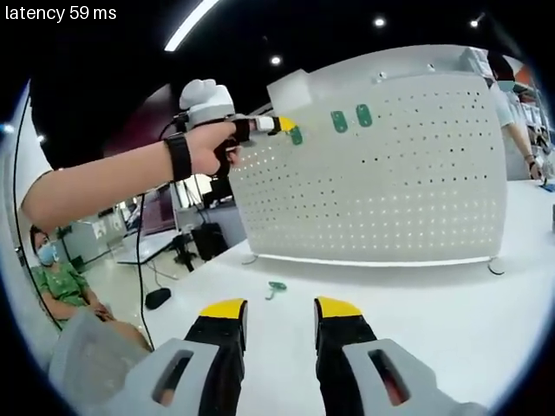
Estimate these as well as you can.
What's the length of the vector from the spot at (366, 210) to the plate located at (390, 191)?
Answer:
Approximately 0.065 meters
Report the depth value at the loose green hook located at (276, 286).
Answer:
Approximately 0.389 meters
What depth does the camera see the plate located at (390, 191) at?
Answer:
Approximately 0.297 meters
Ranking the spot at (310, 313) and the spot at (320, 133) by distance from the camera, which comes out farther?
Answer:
The spot at (320, 133)
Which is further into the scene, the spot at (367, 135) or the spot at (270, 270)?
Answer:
The spot at (270, 270)
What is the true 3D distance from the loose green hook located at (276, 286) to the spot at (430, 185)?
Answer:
Approximately 0.380 meters
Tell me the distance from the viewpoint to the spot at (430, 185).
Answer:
Approximately 0.245 meters
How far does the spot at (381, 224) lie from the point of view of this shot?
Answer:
Approximately 0.330 meters
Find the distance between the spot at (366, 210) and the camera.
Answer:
Approximately 0.339 meters
